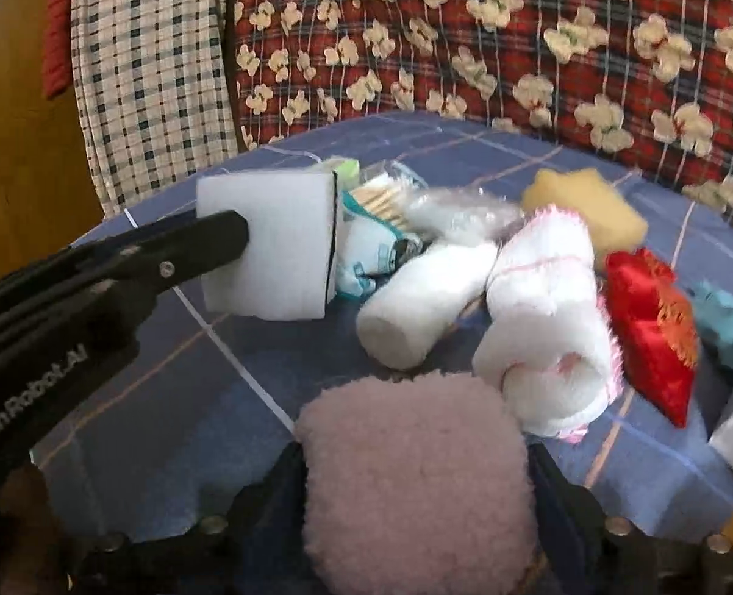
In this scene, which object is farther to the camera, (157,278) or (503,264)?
(503,264)

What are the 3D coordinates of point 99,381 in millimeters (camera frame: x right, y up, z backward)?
(-60, -16, -67)

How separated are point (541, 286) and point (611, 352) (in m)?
0.043

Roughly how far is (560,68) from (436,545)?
0.480 m

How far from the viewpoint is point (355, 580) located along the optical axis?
72 mm

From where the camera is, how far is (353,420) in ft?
0.318

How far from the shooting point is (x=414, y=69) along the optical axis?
518 mm

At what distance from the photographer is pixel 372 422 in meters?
0.096

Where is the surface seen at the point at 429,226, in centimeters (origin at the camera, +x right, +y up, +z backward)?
(3.0, 3.5, -17.9)

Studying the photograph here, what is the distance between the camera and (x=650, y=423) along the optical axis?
0.392 ft

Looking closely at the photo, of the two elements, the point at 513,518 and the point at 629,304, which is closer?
the point at 513,518

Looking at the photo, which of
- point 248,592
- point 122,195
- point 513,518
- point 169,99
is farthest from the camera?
point 122,195

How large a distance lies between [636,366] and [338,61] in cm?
70.6

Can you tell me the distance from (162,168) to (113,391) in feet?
2.788

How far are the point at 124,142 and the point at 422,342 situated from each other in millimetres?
943

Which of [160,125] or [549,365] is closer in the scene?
[549,365]

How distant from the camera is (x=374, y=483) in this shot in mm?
84

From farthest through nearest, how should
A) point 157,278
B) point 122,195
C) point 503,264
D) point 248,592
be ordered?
1. point 122,195
2. point 503,264
3. point 157,278
4. point 248,592

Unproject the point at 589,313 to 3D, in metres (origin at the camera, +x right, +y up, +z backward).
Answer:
(0.073, -0.003, -0.107)

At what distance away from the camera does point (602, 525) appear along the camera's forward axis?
2.29 inches

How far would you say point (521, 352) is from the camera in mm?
110

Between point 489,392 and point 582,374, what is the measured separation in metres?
0.029

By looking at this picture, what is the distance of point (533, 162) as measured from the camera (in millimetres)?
357
